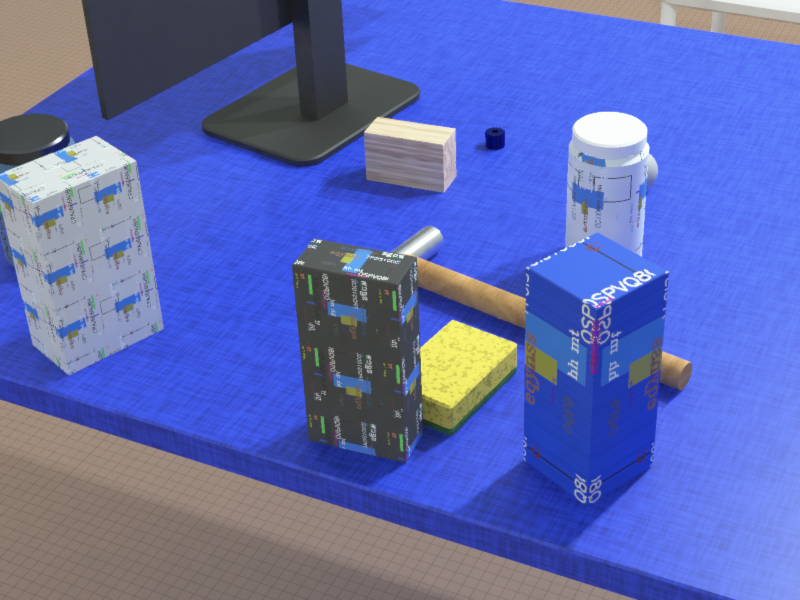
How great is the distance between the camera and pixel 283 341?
125.4 centimetres

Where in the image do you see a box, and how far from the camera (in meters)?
(81, 252), 1.178 meters

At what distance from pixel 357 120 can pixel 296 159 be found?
0.105 metres

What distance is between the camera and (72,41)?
3656 mm

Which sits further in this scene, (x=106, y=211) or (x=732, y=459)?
(x=106, y=211)

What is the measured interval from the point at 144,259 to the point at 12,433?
1222mm

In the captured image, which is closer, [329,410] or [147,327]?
[329,410]

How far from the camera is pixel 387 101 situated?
161.4cm

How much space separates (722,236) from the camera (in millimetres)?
1369

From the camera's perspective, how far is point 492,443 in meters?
1.129

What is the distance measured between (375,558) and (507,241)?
0.835 meters

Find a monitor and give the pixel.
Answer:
(270,112)

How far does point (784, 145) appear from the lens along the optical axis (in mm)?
1514

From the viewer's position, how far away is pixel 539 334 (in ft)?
3.367

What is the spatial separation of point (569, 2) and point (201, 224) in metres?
2.509

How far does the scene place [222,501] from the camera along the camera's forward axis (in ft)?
7.180

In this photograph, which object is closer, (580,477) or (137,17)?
(580,477)

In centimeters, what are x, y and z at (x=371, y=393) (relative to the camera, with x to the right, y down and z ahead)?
(-2.2, 7.2, 108.4)

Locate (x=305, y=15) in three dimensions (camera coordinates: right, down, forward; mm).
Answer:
(-101, -305, 1513)
